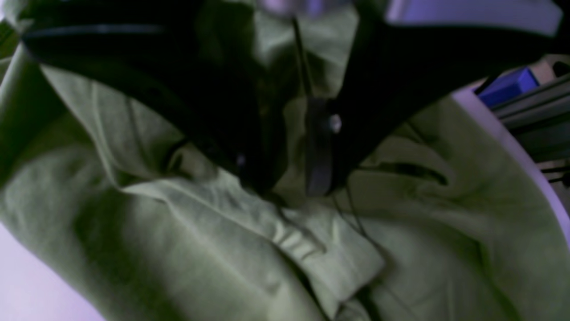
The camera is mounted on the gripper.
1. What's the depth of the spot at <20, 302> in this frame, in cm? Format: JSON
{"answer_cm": 9.4}
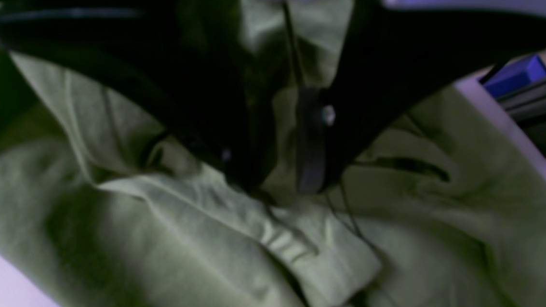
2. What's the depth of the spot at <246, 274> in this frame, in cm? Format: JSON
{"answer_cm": 10.2}
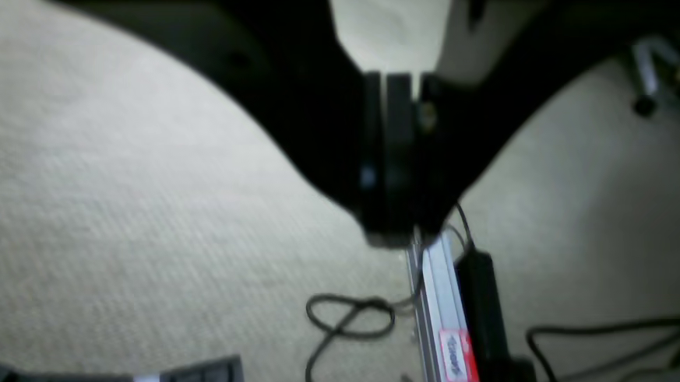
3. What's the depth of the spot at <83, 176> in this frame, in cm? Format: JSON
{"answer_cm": 70.1}
